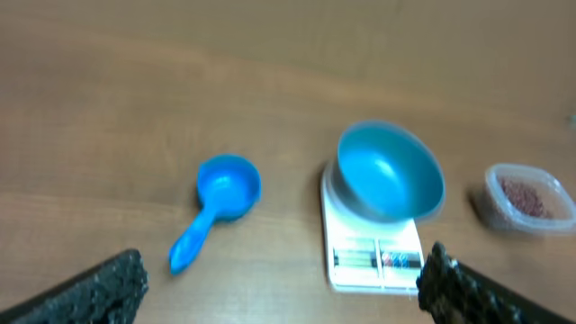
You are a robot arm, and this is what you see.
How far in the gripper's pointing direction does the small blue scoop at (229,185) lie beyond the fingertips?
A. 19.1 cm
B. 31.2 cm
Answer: B
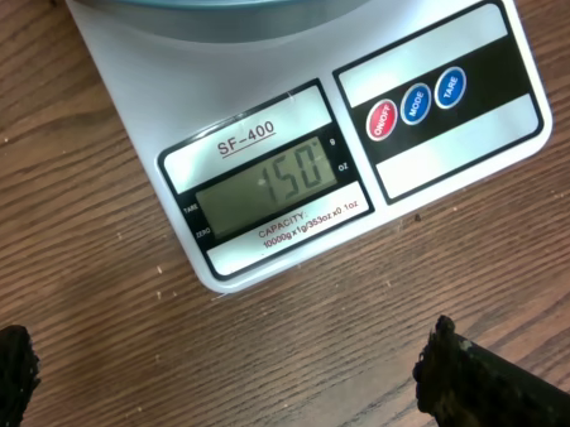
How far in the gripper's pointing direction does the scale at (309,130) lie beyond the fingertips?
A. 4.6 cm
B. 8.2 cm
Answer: B
